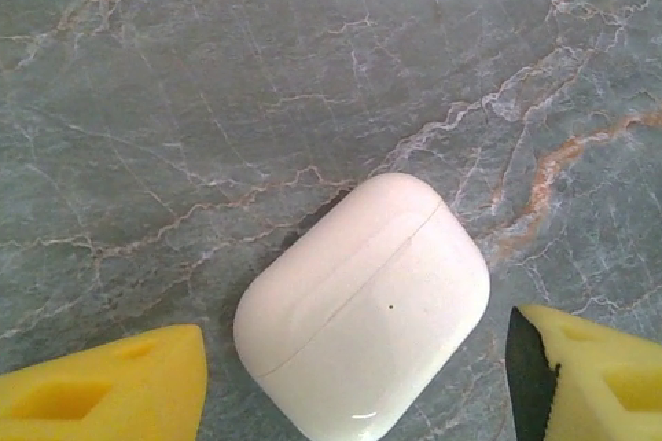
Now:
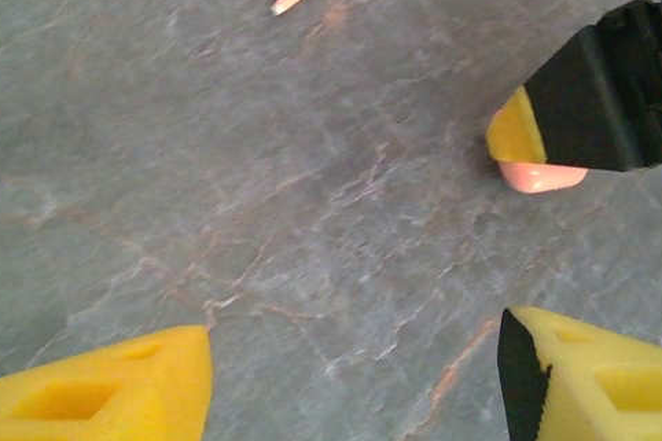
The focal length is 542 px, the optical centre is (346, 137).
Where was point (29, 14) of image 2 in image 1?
[432, 403]
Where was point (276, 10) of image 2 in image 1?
out of view
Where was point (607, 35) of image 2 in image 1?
moved
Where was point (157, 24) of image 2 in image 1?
hidden
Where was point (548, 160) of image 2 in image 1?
out of view
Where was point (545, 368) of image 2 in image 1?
on the gripper
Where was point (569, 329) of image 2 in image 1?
on the gripper
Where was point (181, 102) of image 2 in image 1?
out of view
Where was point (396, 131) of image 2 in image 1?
out of view
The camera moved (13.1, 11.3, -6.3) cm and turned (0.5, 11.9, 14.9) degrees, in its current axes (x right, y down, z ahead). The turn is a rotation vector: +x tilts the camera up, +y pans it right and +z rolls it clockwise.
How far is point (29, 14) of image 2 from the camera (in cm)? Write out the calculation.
Same point in image 1: (432, 403)
Lens distortion: small
Corrected for the turn = (432, 403) rotated by (-0.5, -11.9, -14.9) degrees = (385, 386)
Shift in y = 386 - 14 = 372 px
Pixels from centre = 386 - 137 = 249 px
Depth = (focal length * move down - pixels from centre * move ahead) / shift = (542 * 11.3 - 249 * (-6.3)) / 372 = (6124.6 - (-1568.7)) / 372 = 7693.3 / 372 = 20.7 cm
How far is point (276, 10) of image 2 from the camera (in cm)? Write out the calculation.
Same point in image 1: out of view, so can't triangulate
Depth ≈ 25.3 cm
